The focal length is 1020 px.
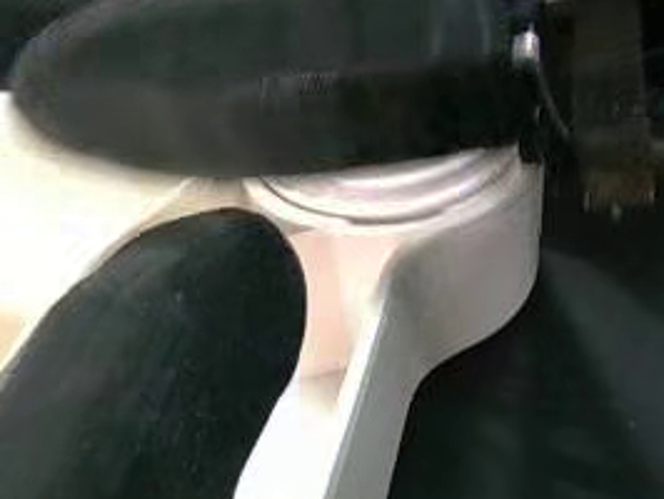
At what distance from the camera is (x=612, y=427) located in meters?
0.183

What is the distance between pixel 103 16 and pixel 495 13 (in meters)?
0.052

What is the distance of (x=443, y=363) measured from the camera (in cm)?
20.2

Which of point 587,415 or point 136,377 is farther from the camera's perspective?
point 587,415

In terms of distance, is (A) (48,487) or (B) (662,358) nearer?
(A) (48,487)

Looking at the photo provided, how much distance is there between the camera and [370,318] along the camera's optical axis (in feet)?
0.526

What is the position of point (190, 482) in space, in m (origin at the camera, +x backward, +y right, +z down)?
(-0.072, -0.009, 0.016)

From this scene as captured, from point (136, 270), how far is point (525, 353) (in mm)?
132

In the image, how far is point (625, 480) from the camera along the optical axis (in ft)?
0.574

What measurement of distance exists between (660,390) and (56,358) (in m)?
0.142

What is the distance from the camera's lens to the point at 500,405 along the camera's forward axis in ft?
0.630

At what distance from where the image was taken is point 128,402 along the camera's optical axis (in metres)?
0.068

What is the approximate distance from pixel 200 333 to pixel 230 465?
11mm

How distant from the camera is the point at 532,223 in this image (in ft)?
0.617

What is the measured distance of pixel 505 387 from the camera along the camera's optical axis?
195 mm

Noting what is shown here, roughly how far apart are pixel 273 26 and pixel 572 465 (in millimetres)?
99

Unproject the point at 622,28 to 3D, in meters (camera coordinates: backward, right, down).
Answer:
(-0.117, 0.035, -0.027)

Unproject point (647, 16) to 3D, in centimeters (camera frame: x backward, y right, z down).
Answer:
(-12.7, 4.1, -3.1)

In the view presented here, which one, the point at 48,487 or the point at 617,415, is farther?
the point at 617,415

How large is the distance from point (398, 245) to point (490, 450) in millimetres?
44

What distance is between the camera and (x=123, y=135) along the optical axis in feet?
0.443
